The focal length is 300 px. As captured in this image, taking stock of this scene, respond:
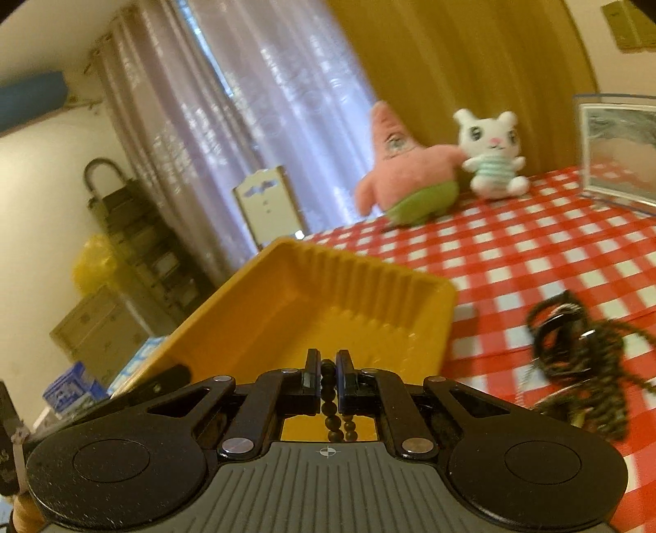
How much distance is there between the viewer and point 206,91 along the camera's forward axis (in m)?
1.395

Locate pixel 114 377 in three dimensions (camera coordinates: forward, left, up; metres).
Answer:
(1.220, 1.069, -0.473)

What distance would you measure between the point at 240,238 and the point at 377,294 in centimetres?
172.0

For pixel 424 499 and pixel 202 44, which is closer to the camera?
pixel 424 499

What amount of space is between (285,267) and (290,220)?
4.275 feet

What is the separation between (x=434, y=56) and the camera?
45.8cm

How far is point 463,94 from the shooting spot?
48.5 cm

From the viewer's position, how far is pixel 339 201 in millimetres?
1591

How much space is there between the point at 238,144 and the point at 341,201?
0.674m

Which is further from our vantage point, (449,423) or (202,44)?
(202,44)

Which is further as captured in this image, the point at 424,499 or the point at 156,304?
the point at 156,304

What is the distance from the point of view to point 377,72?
514 mm

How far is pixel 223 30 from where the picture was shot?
1.183 metres

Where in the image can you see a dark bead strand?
(328, 404)

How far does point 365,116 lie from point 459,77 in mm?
941

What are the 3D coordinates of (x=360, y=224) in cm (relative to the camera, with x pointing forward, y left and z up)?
(69.8, -7.6, 13.5)

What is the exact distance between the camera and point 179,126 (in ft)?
5.174

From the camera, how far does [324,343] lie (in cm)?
32.6
